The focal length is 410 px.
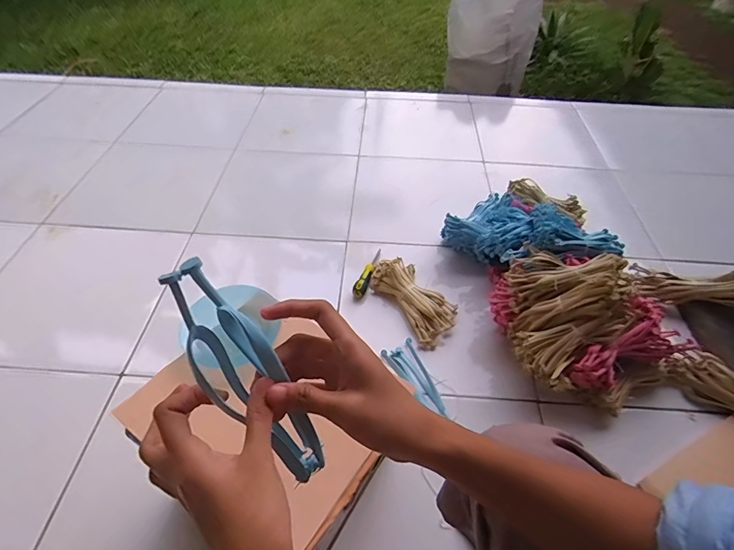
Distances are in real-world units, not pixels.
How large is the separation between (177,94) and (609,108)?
59.50 inches

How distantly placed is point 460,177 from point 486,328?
19.51 inches

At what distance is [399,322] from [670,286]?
57.6 centimetres

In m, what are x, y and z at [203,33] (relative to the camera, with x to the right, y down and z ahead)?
(-0.918, -1.355, 2.283)

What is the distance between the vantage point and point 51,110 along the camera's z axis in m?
1.370

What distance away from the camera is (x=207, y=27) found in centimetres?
235.0

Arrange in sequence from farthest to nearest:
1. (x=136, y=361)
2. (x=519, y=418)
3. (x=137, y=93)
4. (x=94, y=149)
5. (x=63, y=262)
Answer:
(x=137, y=93)
(x=94, y=149)
(x=63, y=262)
(x=136, y=361)
(x=519, y=418)

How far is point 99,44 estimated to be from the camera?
212.3cm

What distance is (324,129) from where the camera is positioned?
1.489 meters

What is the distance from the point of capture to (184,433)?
24.0cm

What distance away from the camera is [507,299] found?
2.507 ft

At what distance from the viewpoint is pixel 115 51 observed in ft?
6.879

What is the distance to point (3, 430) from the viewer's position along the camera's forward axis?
73.4 centimetres

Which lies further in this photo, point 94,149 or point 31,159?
point 94,149

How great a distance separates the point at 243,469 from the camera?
23.1 cm

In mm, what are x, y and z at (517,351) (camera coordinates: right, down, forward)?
(267, 135, 719)

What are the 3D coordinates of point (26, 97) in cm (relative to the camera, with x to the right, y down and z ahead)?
(-117.7, -61.3, 140.4)

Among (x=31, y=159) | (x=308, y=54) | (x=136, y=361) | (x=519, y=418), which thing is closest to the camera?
(x=519, y=418)

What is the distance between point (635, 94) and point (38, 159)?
2.585 metres

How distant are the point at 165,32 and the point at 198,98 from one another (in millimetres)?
1192

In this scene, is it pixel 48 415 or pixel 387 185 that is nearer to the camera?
pixel 48 415

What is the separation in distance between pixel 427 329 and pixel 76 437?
2.259 feet
